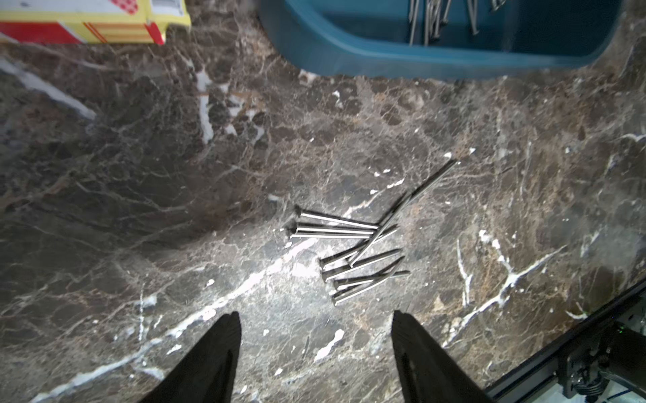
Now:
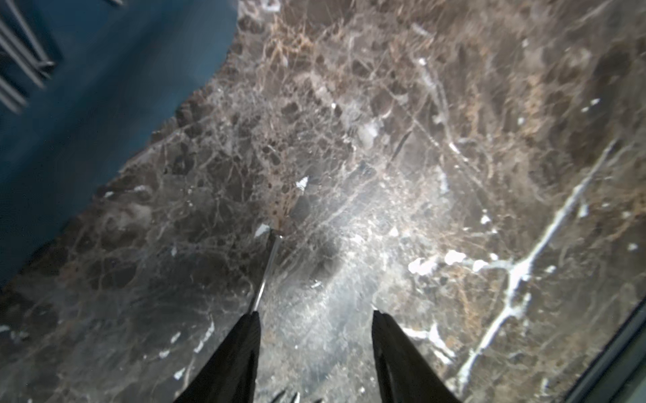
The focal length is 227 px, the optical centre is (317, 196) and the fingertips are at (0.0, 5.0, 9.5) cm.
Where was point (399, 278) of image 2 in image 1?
[474, 233]
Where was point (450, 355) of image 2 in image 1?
[467, 301]
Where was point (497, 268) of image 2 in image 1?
[506, 268]
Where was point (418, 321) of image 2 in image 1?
[467, 266]
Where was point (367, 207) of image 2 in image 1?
[483, 185]
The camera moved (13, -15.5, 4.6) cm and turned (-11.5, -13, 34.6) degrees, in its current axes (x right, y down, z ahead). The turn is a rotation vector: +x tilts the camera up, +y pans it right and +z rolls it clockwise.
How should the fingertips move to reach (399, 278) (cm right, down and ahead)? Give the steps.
Match in image 1: (474, 233)
Lens distortion: small
Without the rotation = (474, 233) rotated by (11.5, 13, -34.6) degrees = (547, 55)
Parallax in y = 55 - 278 = -223 px
Pixels from centre = 55 - 196 = -141 px
Depth = (focal length * move down - pixels from centre * move ahead) / parallax = (227 * (-15.5) - (-141) * 4.6) / (-223) = (-3518.5 - (-648.6)) / (-223) = -2869.9 / (-223) = 12.9 cm
Right of the camera ~ 4.7 cm
Down from the camera ~ 4.4 cm
From the fingertips = (right, down, depth) - fingertips = (4.7, 4.4, 12.9) - (0.0, 5.0, 9.5) = (4.7, -0.6, 3.4) cm
Is that point where the fingertips would close? no
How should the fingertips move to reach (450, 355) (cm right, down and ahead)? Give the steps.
Match in image 1: (467, 301)
Lens distortion: small
Without the rotation = (467, 301) rotated by (11.5, 13, -34.6) degrees = (575, 132)
Parallax in y = 132 - 355 = -223 px
Pixels from centre = 132 - 196 = -64 px
Depth = (focal length * move down - pixels from centre * move ahead) / parallax = (227 * (-15.5) - (-64) * 4.6) / (-223) = (-3518.5 - (-294.4)) / (-223) = -3224.1 / (-223) = 14.5 cm
Right of the camera ~ 8.5 cm
Down from the camera ~ 9.6 cm
From the fingertips = (right, down, depth) - fingertips = (8.5, 9.6, 14.5) - (0.0, 5.0, 9.5) = (8.5, 4.6, 5.0) cm
Is that point where the fingertips would close? no
